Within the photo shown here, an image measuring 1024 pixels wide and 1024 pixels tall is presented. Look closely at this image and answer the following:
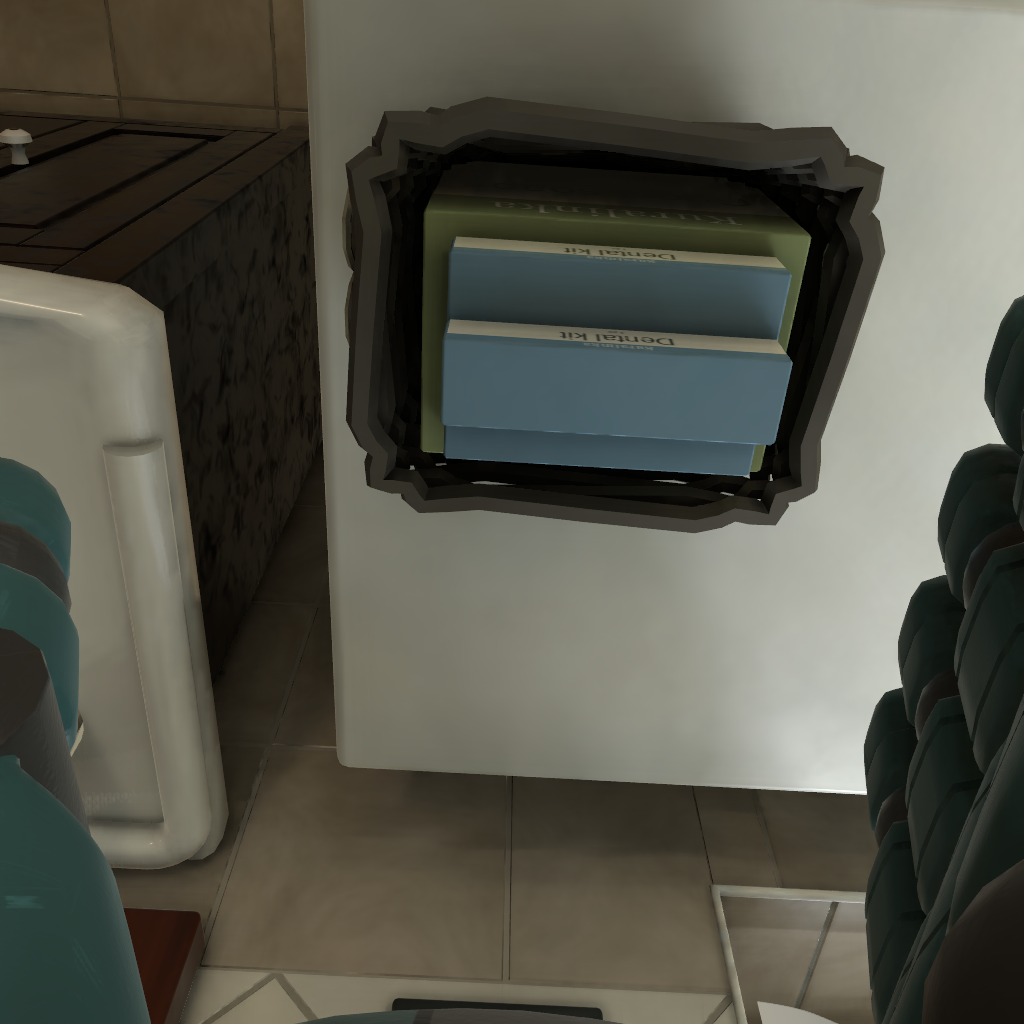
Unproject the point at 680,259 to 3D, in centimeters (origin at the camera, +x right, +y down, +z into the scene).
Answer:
(5.5, -8.2, 30.1)

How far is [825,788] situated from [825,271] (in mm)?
380

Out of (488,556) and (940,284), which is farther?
(488,556)

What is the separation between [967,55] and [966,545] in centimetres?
32.2

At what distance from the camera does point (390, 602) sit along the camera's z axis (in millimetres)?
524

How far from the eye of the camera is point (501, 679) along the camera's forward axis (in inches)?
21.68

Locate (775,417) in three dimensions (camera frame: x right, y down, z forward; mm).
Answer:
(85, -30, 299)

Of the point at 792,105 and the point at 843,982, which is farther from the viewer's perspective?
the point at 843,982

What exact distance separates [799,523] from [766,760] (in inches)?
6.79

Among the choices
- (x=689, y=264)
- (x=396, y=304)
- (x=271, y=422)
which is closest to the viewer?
(x=689, y=264)

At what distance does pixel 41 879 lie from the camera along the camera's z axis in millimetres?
91

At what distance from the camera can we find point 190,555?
57.2cm

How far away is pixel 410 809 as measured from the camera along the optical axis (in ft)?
2.359

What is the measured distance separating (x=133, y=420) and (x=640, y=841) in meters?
0.474

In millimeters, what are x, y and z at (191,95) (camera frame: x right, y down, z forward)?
(-397, -516, 1148)

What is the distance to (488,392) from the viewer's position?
296mm

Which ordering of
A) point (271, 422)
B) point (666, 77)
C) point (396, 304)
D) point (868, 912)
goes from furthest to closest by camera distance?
point (271, 422) → point (666, 77) → point (396, 304) → point (868, 912)

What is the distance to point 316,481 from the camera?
3.831 ft

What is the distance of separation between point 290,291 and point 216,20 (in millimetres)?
368

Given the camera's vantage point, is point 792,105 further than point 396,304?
Yes

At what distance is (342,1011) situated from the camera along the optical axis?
57.7 centimetres

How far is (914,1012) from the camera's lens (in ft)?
0.237

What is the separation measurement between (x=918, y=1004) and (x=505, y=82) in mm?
387
